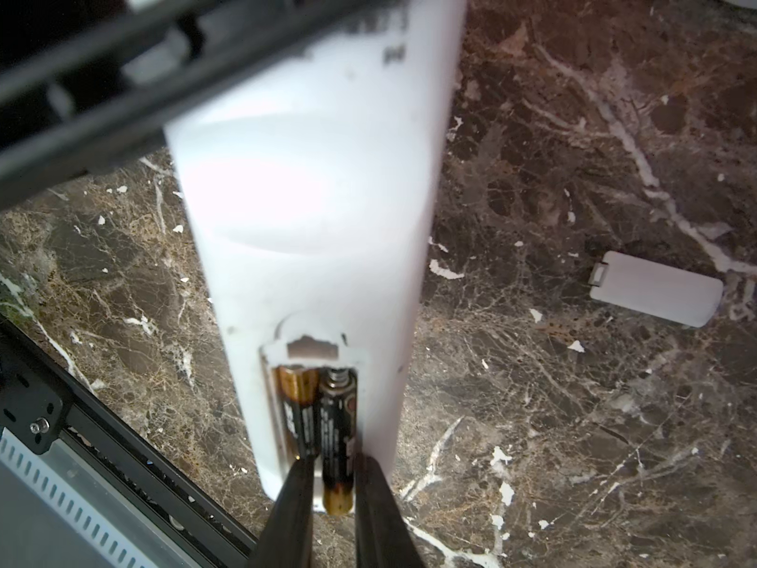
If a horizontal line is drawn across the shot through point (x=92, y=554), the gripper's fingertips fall above it.
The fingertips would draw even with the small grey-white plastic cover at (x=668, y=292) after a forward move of 8.7 centimeters.
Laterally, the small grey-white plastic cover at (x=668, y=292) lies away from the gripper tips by 17.9 centimeters to the right.
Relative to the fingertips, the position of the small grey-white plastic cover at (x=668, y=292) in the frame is higher.
